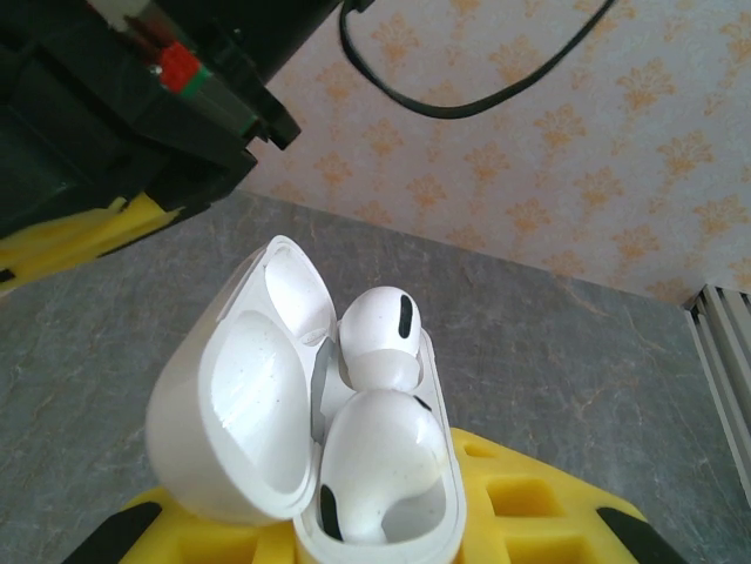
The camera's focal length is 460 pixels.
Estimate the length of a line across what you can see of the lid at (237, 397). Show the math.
Physical size ≈ 4.0 cm
Edges: (222, 519), (256, 252)
Size in the image = sqrt((256 - 222)^2 + (519 - 252)^2) = 269 px
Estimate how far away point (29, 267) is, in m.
0.120
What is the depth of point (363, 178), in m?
0.666
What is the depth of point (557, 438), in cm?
40.1
